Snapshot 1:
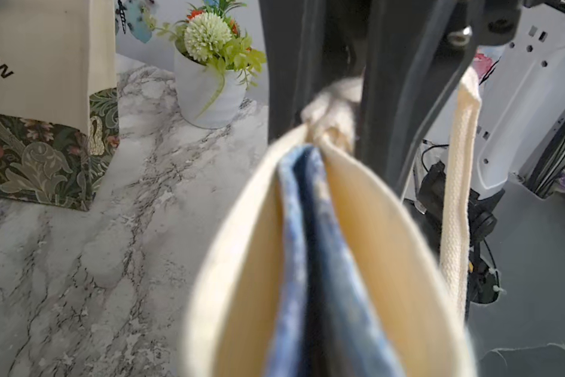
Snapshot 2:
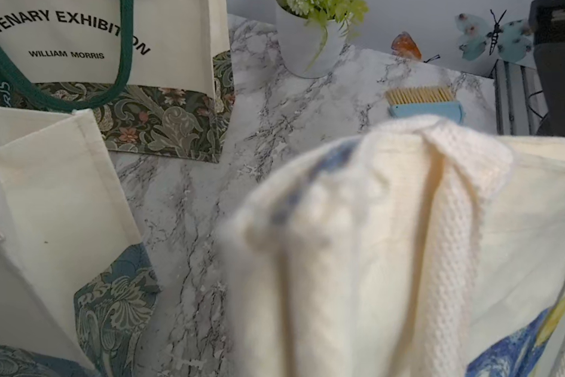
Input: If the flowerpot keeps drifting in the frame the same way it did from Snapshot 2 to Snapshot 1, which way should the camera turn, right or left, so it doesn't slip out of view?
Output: left
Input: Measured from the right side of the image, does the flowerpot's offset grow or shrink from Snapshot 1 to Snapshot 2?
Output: shrink
